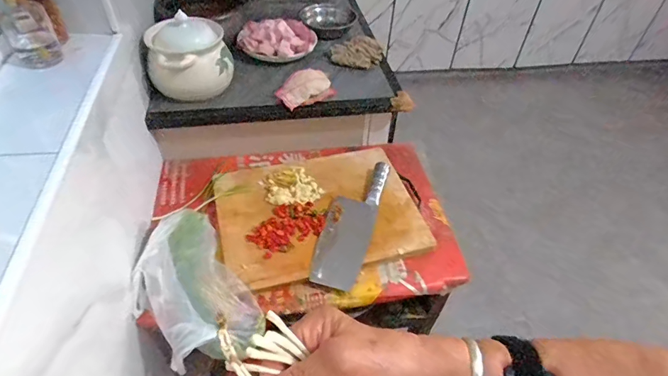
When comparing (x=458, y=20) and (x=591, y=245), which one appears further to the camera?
(x=458, y=20)

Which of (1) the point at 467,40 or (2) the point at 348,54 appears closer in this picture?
(2) the point at 348,54

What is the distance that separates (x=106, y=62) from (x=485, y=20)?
7.211 ft

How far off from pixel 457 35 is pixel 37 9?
2.23m

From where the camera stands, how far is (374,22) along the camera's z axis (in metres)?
2.29

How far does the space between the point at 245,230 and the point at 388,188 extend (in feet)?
1.04

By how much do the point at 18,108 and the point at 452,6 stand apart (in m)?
2.16

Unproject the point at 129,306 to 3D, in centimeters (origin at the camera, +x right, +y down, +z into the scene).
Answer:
(-33.0, 19.2, 65.8)

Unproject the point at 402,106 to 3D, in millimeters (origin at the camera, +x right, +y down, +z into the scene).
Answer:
(155, -184, 924)

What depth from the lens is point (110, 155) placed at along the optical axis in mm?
669

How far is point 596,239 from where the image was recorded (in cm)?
160.1

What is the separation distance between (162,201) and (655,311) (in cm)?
175.5

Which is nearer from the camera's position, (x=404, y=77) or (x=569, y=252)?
(x=569, y=252)

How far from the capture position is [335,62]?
1018 millimetres

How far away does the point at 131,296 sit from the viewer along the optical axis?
668 mm

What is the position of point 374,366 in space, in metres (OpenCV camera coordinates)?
(0.027, 0.116, 0.266)

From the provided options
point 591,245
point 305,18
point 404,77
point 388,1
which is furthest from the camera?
point 404,77

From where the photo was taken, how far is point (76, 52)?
2.222ft

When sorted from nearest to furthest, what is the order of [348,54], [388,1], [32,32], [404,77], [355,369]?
1. [355,369]
2. [32,32]
3. [348,54]
4. [388,1]
5. [404,77]

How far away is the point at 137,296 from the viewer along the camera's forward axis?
2.204 ft

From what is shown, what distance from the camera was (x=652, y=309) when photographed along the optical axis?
1.52 m

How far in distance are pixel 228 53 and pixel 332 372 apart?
771 millimetres

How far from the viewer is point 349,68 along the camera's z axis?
1013 mm
